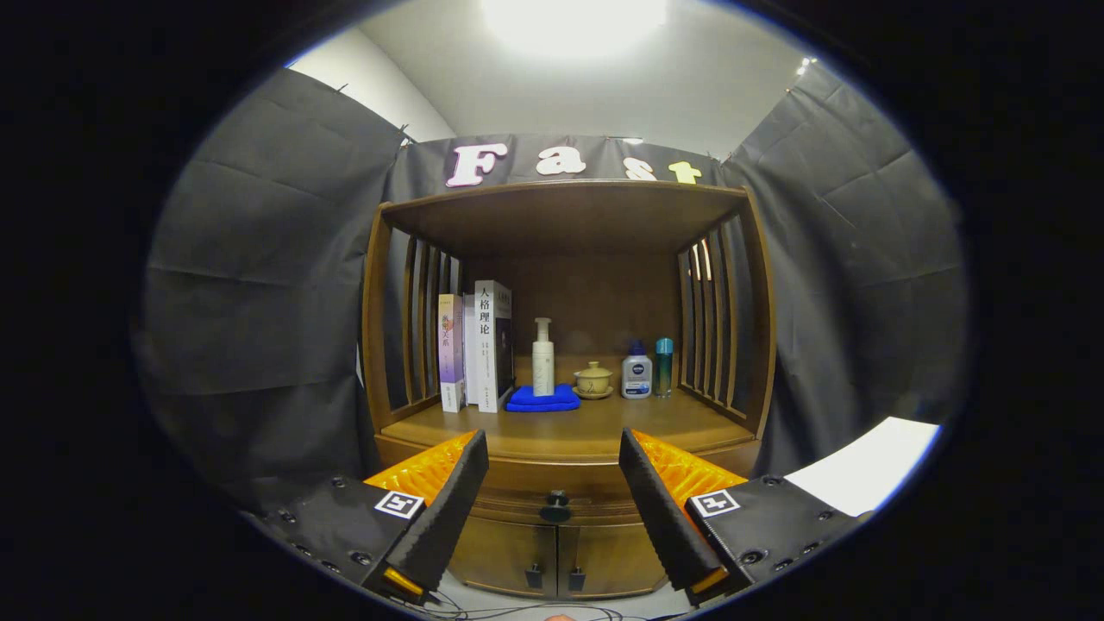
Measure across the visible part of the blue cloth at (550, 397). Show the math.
Actual size ≈ 12.4 cm
Opposite edges: (509, 399), (577, 396)
Size in the image = √((577 - 509)² + (399 - 396)²) = 68 px
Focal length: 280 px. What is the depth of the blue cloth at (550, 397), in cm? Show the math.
Depth = focal length × actual size / size in the image = 280 × 12.4 / 68 = 51.1 cm
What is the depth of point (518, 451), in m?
0.32
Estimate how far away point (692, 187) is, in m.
0.31
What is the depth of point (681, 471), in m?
0.09
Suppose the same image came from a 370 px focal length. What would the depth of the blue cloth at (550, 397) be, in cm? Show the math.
Depth = focal length × actual size / size in the image = 370 × 12.4 / 68 = 67.5 cm
